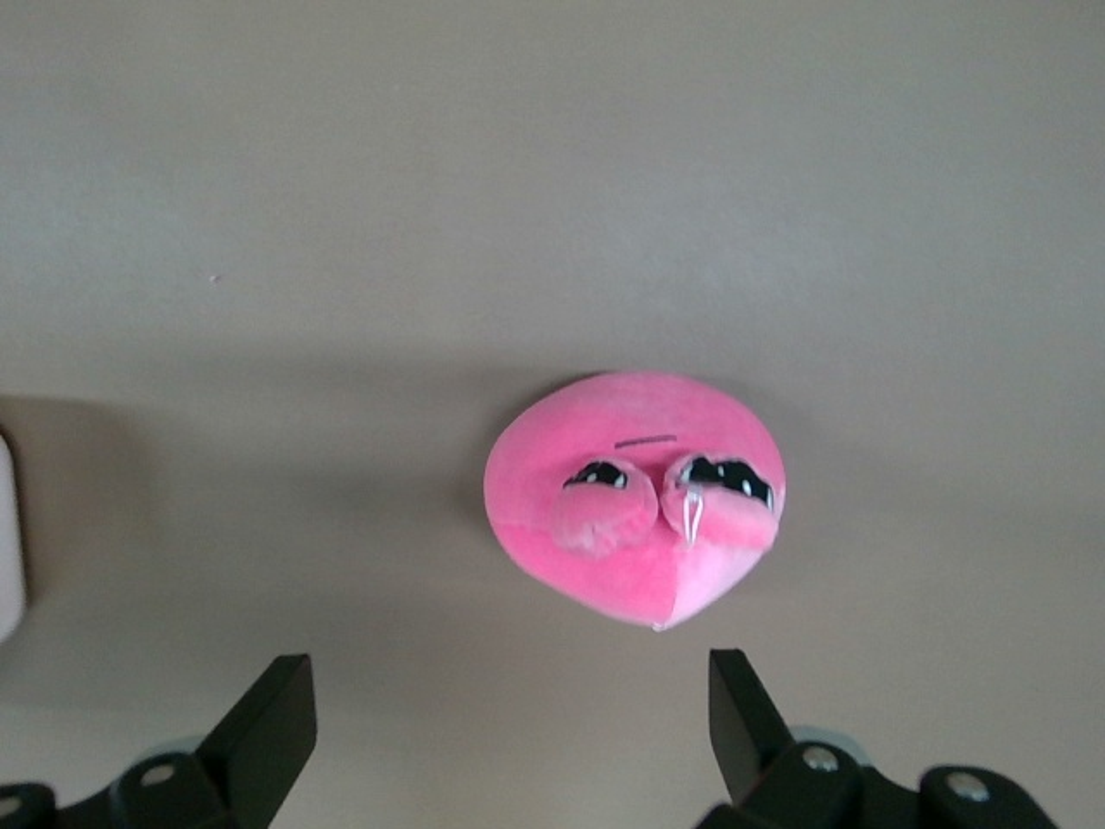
the toy at x=631, y=501 measured width	16.4 cm
